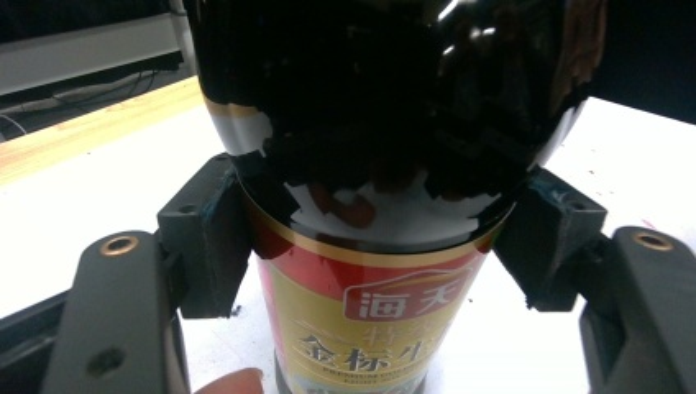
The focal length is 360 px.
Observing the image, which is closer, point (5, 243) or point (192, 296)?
point (192, 296)

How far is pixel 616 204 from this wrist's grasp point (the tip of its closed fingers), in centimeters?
28.2

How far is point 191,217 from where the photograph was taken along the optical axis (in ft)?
0.24

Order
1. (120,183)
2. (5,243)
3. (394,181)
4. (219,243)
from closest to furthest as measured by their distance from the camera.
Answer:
1. (394,181)
2. (219,243)
3. (5,243)
4. (120,183)

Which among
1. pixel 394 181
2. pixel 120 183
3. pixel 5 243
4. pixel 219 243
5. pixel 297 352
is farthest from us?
pixel 120 183

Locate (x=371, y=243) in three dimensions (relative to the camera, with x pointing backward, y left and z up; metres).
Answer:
(-0.070, -0.005, -0.009)

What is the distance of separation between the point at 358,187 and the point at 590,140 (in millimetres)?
379

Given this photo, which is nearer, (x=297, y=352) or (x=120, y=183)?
(x=297, y=352)

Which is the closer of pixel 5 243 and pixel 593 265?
pixel 593 265

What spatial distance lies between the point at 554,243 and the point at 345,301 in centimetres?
4.8

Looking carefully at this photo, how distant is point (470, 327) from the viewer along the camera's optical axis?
0.671ft

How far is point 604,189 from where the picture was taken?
0.30m

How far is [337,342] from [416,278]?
0.101ft

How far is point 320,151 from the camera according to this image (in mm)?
59

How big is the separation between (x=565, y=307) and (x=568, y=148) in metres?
0.32

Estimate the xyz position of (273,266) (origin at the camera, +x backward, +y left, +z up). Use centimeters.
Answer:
(-8.7, 1.8, -1.7)

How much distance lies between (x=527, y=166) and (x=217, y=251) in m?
0.07

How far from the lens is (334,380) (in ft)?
0.35

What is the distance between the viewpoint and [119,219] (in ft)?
0.88

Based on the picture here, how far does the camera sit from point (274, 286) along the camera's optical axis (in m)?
0.09

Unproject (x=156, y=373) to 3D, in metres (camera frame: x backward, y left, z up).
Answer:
(-0.048, 0.026, -0.024)

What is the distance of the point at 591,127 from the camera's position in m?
0.36

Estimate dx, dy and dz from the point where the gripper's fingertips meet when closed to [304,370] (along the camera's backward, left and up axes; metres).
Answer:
(-0.001, 0.018, -0.058)

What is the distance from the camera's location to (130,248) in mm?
72

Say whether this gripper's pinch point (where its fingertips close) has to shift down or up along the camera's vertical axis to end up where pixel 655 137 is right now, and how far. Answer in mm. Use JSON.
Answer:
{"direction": "up", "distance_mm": 55}

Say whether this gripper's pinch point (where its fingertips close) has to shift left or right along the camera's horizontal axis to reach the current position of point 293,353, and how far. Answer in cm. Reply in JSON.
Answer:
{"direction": "left", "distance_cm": 2.1}

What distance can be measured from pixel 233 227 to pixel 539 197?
0.07 meters
